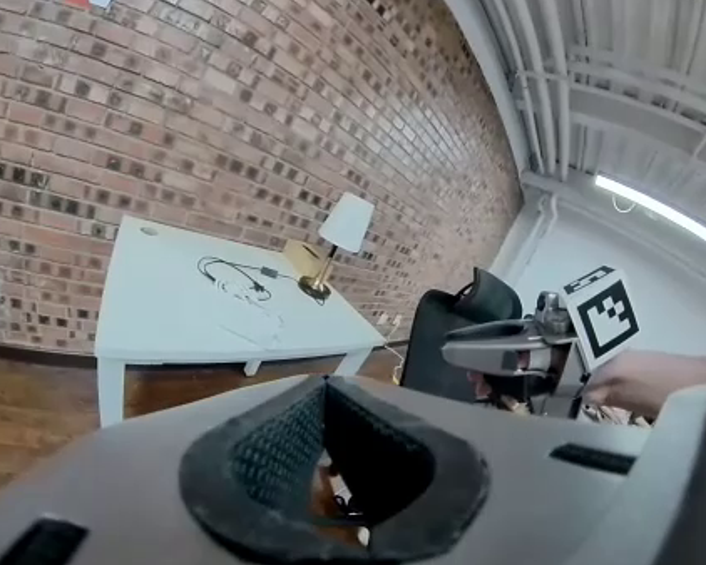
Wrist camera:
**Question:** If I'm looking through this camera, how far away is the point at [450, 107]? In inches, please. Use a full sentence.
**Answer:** The depth at the point at [450, 107] is 53.0 in.

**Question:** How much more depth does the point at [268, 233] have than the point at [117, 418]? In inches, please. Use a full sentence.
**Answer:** Measured from the camera, the point at [268, 233] sits behind the point at [117, 418] by 25.4 in.

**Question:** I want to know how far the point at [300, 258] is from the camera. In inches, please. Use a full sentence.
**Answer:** The point at [300, 258] sits 41.3 in from the camera.

